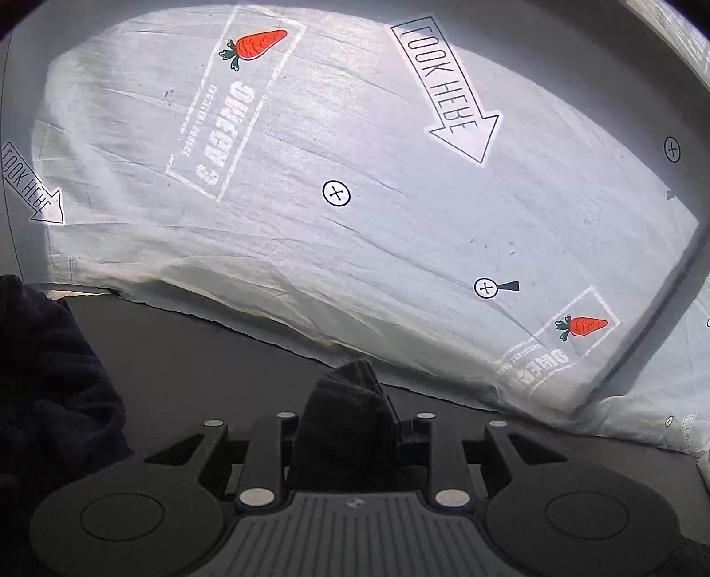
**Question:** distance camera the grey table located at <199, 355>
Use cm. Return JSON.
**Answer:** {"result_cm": 34}

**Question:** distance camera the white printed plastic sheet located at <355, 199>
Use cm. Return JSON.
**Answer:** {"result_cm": 31}

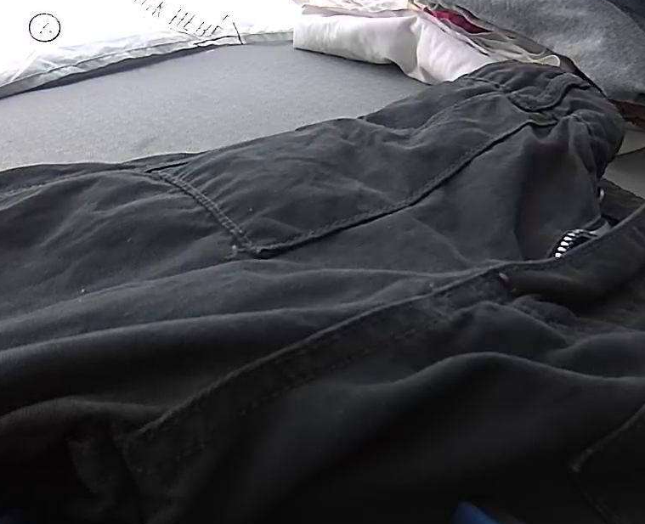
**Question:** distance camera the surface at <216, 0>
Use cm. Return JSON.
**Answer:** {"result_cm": 59}

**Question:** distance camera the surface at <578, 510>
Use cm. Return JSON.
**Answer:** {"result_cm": 14}

